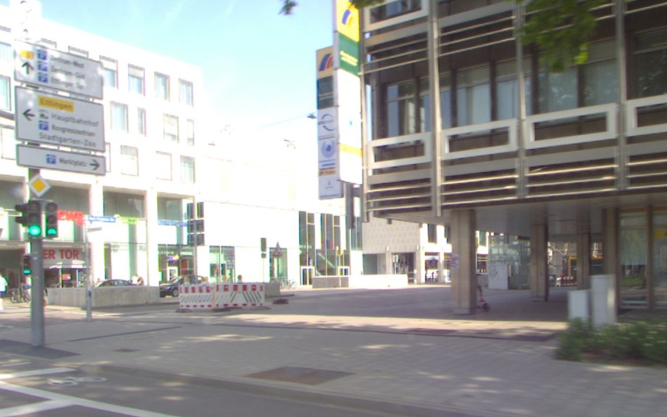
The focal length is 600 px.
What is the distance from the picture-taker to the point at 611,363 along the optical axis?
8.97m

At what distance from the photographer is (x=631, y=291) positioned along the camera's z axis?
67.5ft

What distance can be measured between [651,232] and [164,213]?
51305mm

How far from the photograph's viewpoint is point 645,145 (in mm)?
13673

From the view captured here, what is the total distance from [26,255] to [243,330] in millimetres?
38793

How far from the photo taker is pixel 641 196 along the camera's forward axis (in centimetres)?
1488

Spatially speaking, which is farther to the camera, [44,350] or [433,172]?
[433,172]

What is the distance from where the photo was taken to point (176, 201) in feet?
205

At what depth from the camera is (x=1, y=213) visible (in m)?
47.3

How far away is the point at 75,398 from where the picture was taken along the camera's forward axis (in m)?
7.98

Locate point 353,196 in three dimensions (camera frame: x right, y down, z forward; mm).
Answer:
(746, -363, 20775)

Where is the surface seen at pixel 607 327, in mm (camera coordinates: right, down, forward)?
(4649, 1907, 9589)

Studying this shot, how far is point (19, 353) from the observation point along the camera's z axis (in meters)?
13.0

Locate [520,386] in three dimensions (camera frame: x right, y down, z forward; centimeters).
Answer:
(244, 223, 743)

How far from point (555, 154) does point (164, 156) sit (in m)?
47.7

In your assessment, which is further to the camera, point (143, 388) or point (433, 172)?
point (433, 172)

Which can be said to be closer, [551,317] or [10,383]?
[10,383]

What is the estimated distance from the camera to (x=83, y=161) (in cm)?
1550

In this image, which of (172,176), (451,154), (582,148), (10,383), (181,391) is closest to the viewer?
(181,391)

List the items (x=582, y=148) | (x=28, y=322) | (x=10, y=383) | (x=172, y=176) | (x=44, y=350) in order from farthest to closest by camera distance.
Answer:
(x=172, y=176) > (x=28, y=322) > (x=582, y=148) > (x=44, y=350) > (x=10, y=383)

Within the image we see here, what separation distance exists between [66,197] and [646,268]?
49.3 metres

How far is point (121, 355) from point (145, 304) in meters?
19.8

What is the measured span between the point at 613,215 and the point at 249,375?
13.5m
